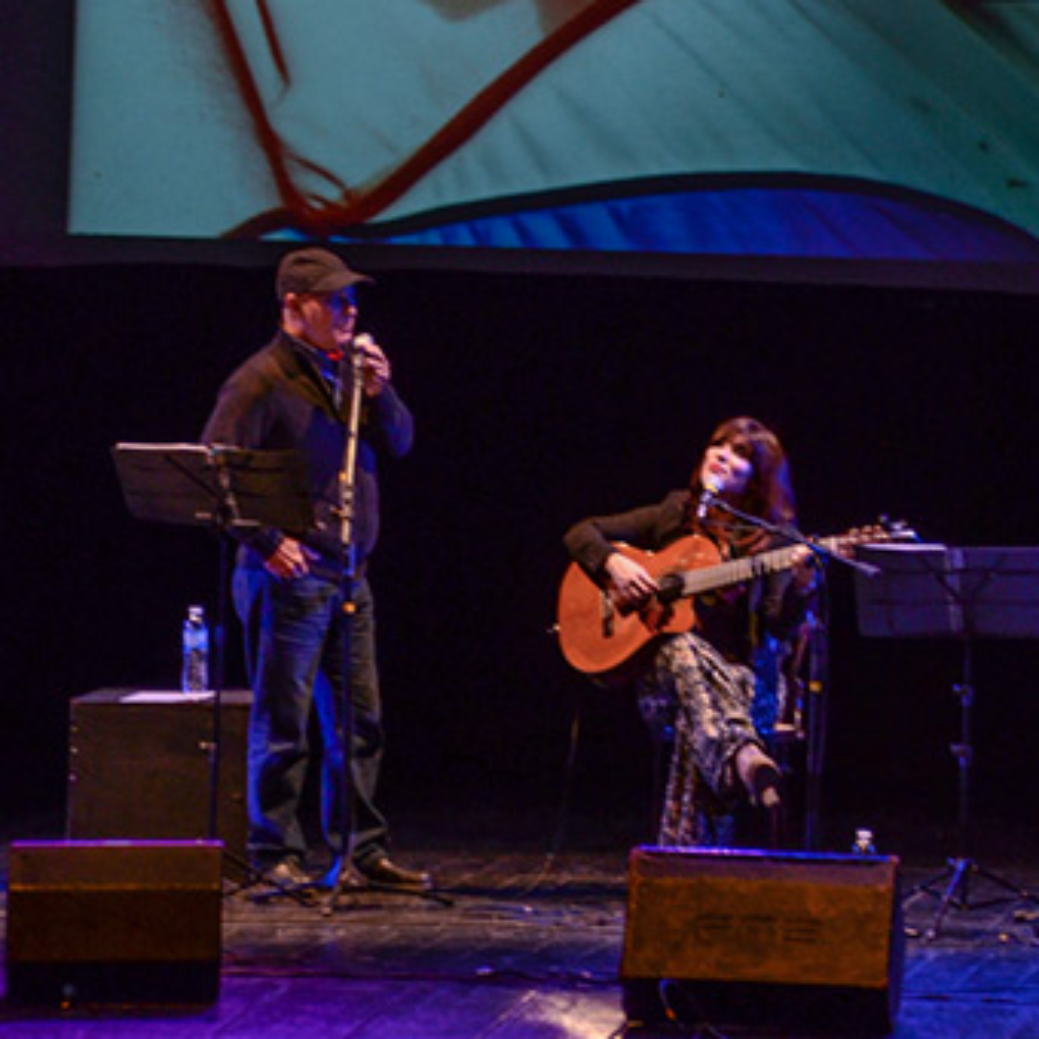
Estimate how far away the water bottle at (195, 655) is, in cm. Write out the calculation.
Opposite edges: (196, 605), (194, 694)
Actual size: about 24.2 cm
Size in pixels = sqrt((196 - 194)^2 + (694 - 605)^2) = 89 px
Focal length: about 5190 px
Depth = focal length * actual size / size in pixels = 5190 * 24.2 / 89 = 1411.2 cm
